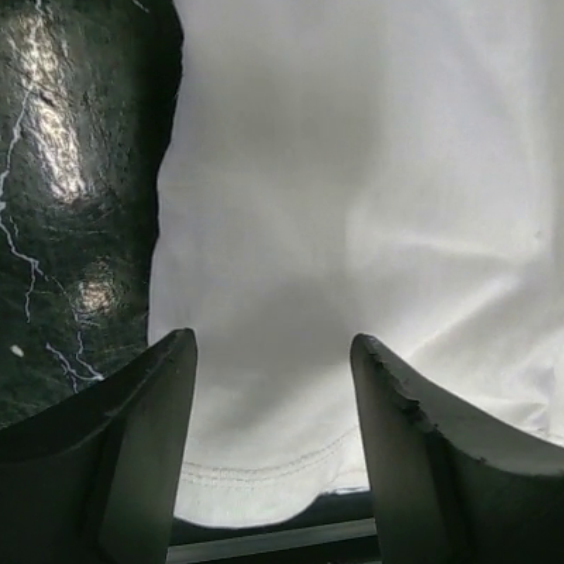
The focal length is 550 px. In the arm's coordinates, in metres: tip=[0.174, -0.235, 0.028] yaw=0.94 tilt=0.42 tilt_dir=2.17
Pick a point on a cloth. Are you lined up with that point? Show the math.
Cloth: pixel (449, 148)
Going straight down, the gripper lands at: (268, 332)
Offset right in the picture ≈ 0.048 m
Offset up in the picture ≈ 0.051 m
Picture right, in the arm's axes = (cos(yaw), sin(yaw)) = (cos(0.94), sin(0.94)) = (0.590, 0.808)
Picture up, in the arm's axes = (-sin(yaw), cos(yaw)) = (-0.808, 0.590)
Move = offset right × picture right + offset up × picture up = 0.048 × (0.590, 0.808) + 0.051 × (-0.808, 0.590) = (-0.013, 0.069) m
New position = tip + move = (0.174, -0.235) + (-0.013, 0.069) = (0.161, -0.166) m
Distance to move = √((-0.013)² + 0.069²) = 0.070 m
Lined up (within 0.02 m)? 0.070 ≥ 0.02, so no
